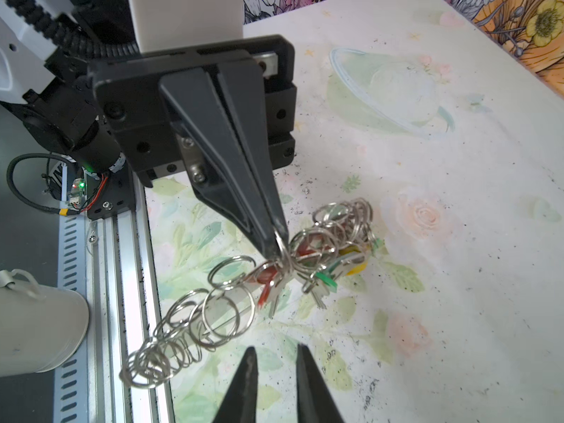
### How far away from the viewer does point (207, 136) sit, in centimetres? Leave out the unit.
9.5

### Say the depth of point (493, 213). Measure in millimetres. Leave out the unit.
337

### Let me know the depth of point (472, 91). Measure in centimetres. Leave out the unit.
43.8

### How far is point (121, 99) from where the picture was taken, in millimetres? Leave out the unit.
101

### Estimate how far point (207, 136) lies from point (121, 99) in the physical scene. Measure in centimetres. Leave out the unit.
4.1

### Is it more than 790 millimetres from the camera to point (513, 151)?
No.

